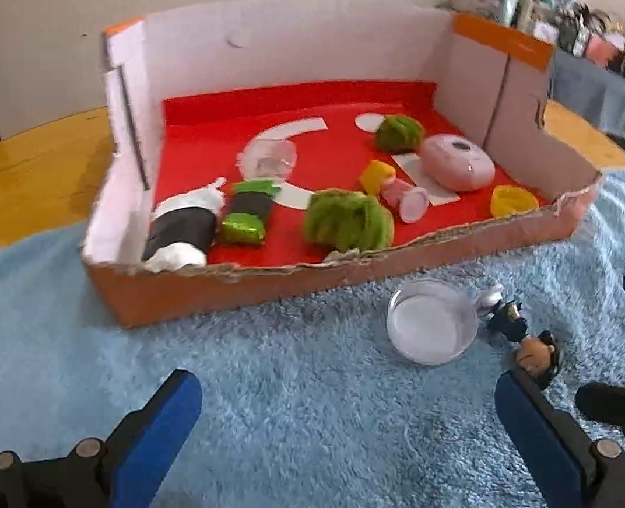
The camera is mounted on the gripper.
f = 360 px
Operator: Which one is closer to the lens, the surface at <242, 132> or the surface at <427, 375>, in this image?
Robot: The surface at <427, 375>.
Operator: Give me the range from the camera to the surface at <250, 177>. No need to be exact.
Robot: 23 centimetres.
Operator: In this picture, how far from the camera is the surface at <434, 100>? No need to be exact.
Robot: 33 centimetres.
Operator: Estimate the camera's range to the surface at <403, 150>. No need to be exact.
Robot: 27 centimetres.
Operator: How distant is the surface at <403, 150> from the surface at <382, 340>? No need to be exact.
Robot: 17 centimetres.
